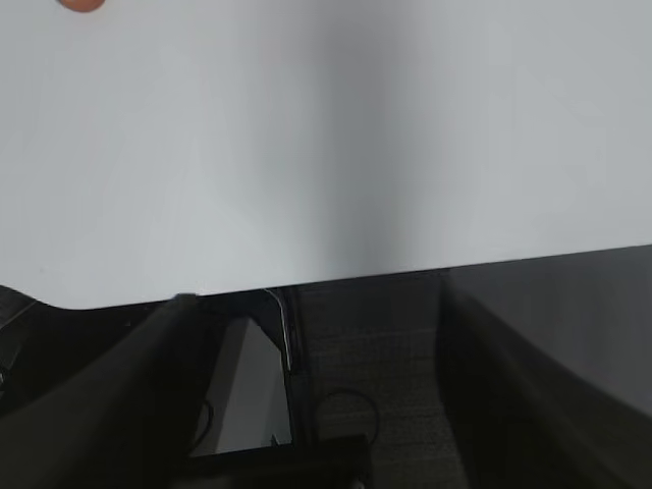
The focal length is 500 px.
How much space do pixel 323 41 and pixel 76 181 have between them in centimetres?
16.4

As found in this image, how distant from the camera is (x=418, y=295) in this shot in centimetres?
109.8

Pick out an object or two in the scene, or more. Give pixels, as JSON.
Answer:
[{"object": "cap", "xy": [78, 5]}]

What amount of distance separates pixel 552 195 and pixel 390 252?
0.103 meters

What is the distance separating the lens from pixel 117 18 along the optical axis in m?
0.279

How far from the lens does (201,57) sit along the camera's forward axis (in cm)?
28.3

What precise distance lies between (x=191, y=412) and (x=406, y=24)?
24.4 centimetres

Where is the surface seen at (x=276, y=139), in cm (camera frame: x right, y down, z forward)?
(-3.0, -5.1, 29.3)

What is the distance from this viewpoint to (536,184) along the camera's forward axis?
0.991 feet

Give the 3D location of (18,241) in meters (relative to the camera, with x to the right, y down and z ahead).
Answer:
(-0.183, 0.010, 0.299)

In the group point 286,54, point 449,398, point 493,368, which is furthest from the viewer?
point 286,54

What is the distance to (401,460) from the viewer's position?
1183 millimetres

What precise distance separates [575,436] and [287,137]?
0.811ft

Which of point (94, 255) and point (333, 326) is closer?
point (94, 255)

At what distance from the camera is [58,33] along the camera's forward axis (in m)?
0.279

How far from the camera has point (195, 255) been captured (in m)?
0.304

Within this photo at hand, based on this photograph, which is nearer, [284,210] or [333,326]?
[284,210]

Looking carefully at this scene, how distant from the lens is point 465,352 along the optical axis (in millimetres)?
101
